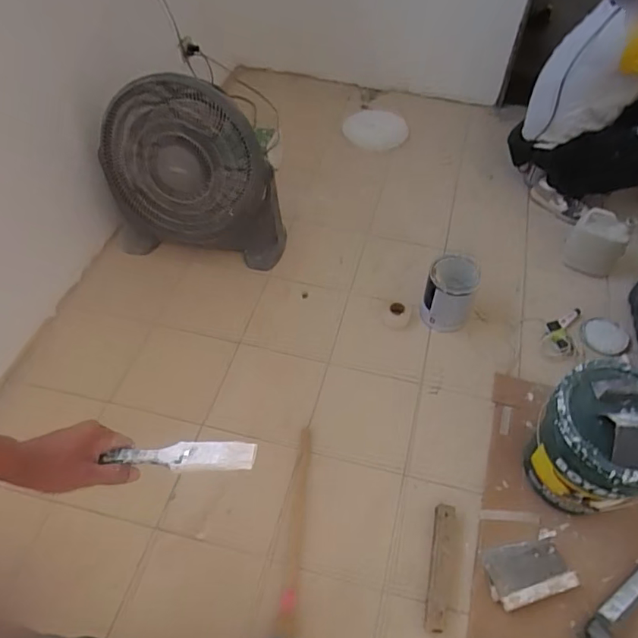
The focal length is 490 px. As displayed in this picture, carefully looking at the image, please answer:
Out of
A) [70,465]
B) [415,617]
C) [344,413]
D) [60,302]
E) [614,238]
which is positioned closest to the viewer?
[70,465]

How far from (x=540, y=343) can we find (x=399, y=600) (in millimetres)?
960

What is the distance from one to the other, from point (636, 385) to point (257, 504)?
103.9 centimetres

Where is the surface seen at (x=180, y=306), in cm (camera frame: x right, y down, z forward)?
(-51.1, -4.3, 187.9)

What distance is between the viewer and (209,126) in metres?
1.774

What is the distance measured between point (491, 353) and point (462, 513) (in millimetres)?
559

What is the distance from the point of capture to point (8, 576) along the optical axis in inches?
57.12

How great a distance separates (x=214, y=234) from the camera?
6.465 ft

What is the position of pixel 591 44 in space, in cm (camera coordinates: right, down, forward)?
(84.6, -85.0, 152.2)

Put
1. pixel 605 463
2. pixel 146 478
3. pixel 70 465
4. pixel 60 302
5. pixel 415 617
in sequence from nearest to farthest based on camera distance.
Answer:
1. pixel 70 465
2. pixel 605 463
3. pixel 415 617
4. pixel 146 478
5. pixel 60 302

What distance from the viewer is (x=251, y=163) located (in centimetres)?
186.2

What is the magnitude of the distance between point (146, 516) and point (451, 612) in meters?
0.851

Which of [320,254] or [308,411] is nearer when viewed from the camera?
[308,411]

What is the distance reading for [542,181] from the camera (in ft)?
6.784

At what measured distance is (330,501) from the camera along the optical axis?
1381 millimetres

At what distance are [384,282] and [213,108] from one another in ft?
2.718

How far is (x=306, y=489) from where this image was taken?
55.40 inches

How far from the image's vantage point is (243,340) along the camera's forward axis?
174.7cm

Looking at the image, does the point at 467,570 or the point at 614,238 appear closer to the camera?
the point at 467,570

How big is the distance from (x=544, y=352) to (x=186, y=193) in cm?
139.8

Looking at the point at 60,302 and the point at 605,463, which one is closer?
the point at 605,463

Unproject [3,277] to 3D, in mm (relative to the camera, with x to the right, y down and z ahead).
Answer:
(-1230, -160, 2018)

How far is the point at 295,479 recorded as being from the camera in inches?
56.28
